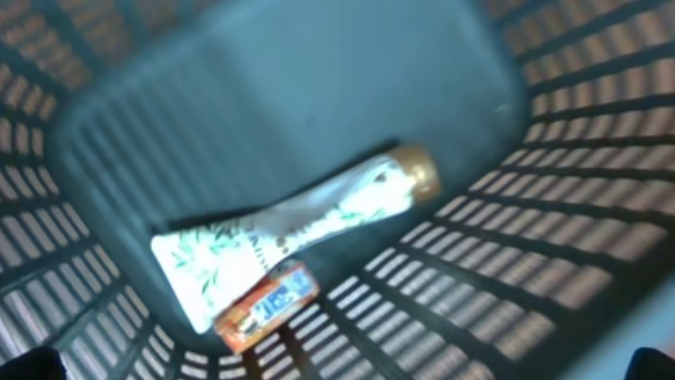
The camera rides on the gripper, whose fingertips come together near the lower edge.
Operator: Determine the left-right offset of the package at pixel 284,292 from the fingertips.
Robot: My estimate is 0.036 metres to the left.
Operator: How much more must the gripper move forward for its fingers to be level with the package at pixel 284,292?
Robot: 0.231 metres from the fingertips.
